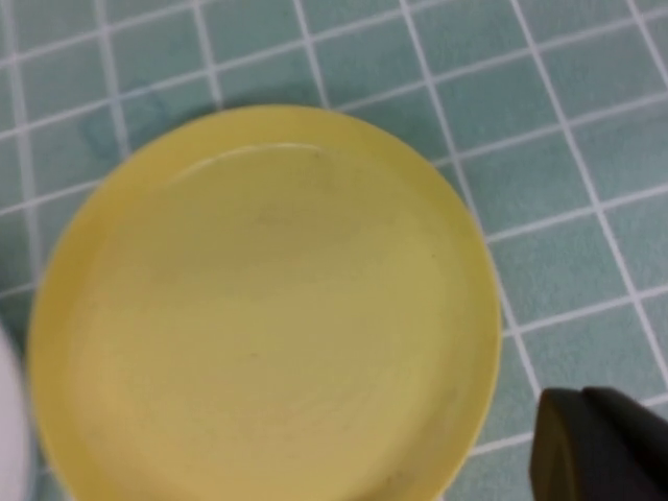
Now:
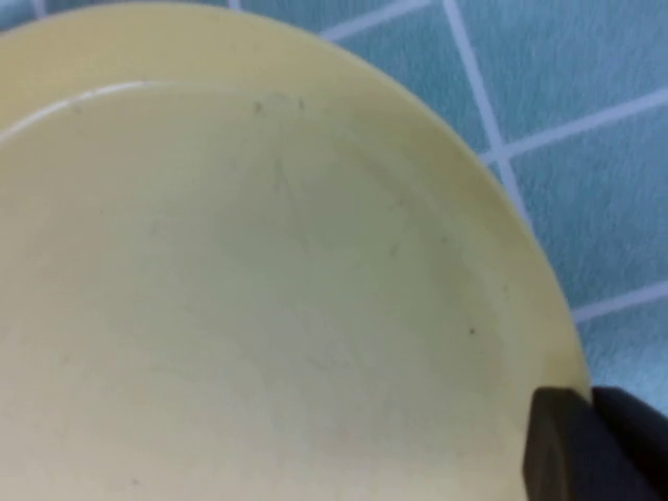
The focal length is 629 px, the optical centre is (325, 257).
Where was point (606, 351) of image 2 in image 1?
[518, 253]
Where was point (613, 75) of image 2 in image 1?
[522, 94]
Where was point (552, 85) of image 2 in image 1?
[486, 99]
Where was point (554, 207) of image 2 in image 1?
[487, 168]
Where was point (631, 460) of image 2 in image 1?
on the gripper
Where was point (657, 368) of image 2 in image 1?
[548, 263]
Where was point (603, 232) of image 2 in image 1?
[516, 183]
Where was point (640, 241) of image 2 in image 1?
[538, 189]
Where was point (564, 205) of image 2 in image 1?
[493, 167]
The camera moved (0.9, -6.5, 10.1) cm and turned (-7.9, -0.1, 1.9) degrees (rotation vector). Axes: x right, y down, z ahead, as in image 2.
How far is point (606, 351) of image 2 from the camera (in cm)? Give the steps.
In image 1: (518, 253)
Lens distortion: small
With the camera's turn undone = (518, 253) rotated by (7.9, 0.1, -1.9) degrees = (520, 159)
Parallax in y = 159 − 351 = -192 px
Pixels from centre = 159 − 257 = -98 px
Depth = (focal length × move down − pixels from centre × move ahead) / parallax = (629 × (-6.5) − (-98) × 10.1) / (-192) = (-4088.5 − (-989.8)) / (-192) = -3098.7 / (-192) = 16.1 cm
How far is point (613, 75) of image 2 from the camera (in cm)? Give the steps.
In image 1: (522, 94)
Lens distortion: small
With the camera's turn undone = (522, 94) rotated by (7.9, 0.1, -1.9) degrees = (525, -10)
Parallax in x = 525 − 613 = -88 px
Pixels from centre = 525 − 325 = 200 px
Depth = (focal length × move right − pixels from centre × move ahead) / parallax = (629 × 0.9 − 200 × 10.1) / (-88) = (566.1 − 2020) / (-88) = -1453.9 / (-88) = 16.5 cm
